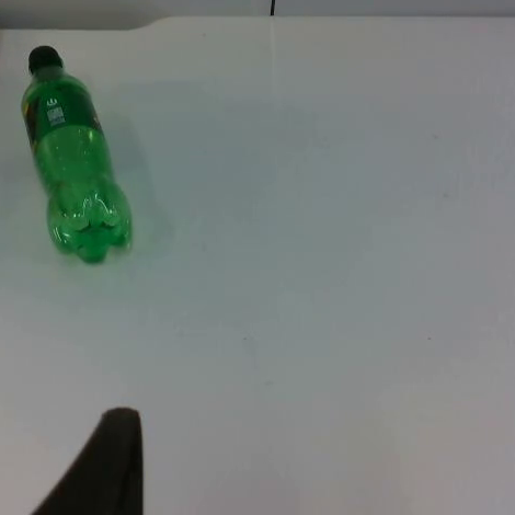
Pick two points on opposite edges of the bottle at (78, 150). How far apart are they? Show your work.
Real size ~ 5.7 cm
Endpoints: (36, 164), (106, 141)
Size in pixels = sqrt((106 - 36)**2 + (164 - 141)**2) = 74 px
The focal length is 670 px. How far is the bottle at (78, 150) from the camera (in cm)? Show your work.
Depth = focal length * real size / size in pixels = 670 * 5.7 / 74 = 51.6 cm
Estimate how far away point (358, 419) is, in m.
0.420
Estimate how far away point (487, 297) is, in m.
0.479
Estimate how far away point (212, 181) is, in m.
0.560
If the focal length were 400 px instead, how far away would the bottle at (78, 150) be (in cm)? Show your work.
Depth = focal length * real size / size in pixels = 400 * 5.7 / 74 = 30.8 cm
